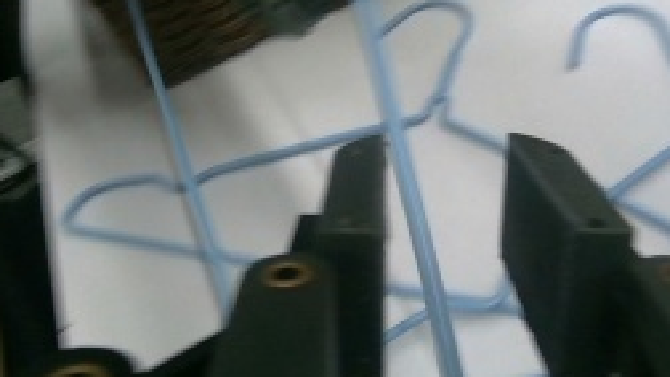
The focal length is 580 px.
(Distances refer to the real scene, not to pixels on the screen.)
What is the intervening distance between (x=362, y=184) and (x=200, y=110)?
0.963 ft

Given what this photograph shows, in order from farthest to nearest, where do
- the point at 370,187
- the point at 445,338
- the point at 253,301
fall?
1. the point at 445,338
2. the point at 370,187
3. the point at 253,301

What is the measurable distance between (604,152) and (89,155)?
0.982 feet

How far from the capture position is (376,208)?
0.272ft

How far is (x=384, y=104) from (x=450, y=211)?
81 millimetres

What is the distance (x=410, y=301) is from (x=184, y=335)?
10.8 centimetres

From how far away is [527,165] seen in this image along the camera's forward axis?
8.6cm

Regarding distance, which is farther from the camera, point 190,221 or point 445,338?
point 190,221

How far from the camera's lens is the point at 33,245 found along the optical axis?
415 mm

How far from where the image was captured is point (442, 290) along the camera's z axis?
25.7 centimetres

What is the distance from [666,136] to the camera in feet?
0.879

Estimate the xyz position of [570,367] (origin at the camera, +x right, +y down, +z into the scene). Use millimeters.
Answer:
(32, 24, 76)

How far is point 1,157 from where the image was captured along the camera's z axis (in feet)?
4.193

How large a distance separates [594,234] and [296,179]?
25.3cm

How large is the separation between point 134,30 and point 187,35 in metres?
0.031

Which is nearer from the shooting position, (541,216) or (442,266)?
(541,216)

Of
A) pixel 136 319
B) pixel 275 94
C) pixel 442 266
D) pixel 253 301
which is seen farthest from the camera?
pixel 275 94

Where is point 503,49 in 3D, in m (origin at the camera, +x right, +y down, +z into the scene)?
(0.100, -0.082, 0.329)

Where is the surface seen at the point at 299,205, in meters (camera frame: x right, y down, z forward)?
(-0.018, 0.009, 0.307)

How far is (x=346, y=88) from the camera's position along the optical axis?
34.4 centimetres

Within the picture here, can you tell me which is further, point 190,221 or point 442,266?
point 190,221

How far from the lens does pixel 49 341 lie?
1.218 feet

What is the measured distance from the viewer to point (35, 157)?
1246 millimetres
